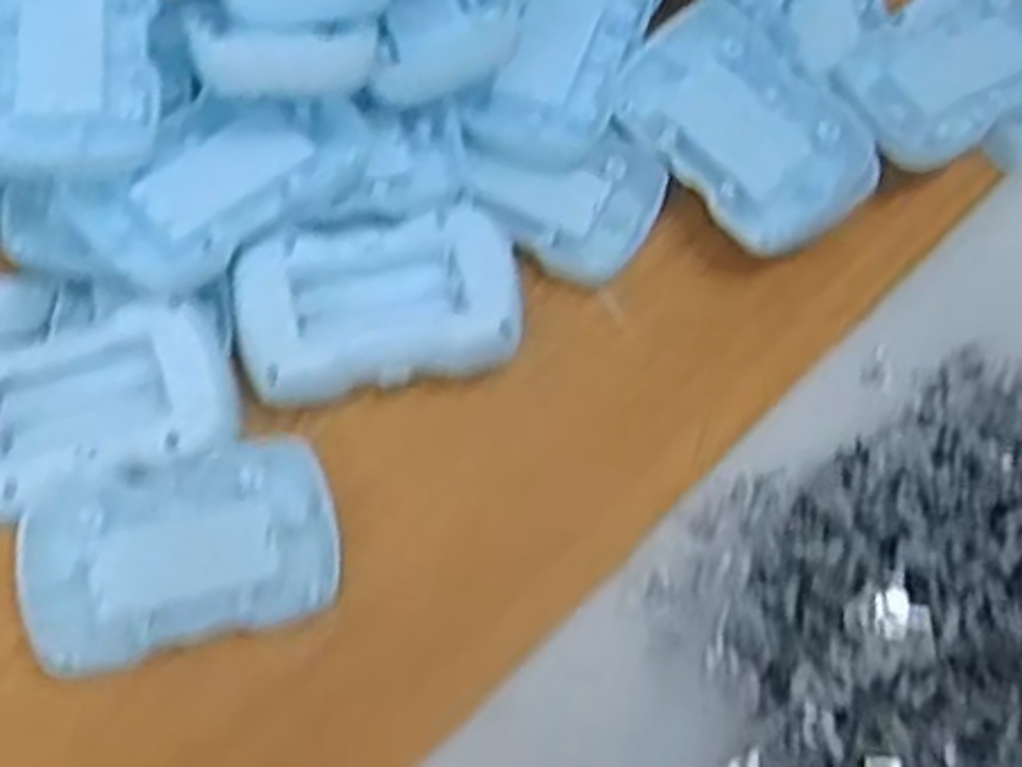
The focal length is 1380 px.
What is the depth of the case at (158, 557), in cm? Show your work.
Edge pixels: (17, 590), (338, 522)
Physical size ≈ 9.6 cm
Size in the image = sqrt((338 - 17)^2 + (590 - 522)^2) = 328 px
Distance = focal length * physical size / size in the image = 1380 * 9.6 / 328 = 40.4 cm
